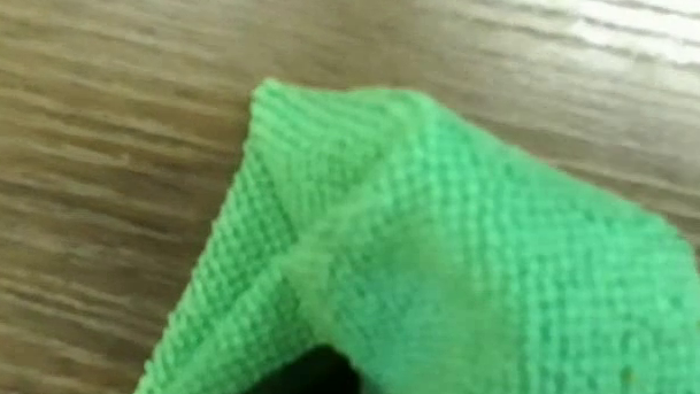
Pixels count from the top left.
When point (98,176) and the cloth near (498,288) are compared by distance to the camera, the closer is the cloth near (498,288).
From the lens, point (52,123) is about 14.8 cm away.
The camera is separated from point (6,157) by 14.9 cm.
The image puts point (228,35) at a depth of 14.5 cm.
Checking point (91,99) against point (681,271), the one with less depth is point (681,271).
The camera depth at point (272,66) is 14.4 cm.
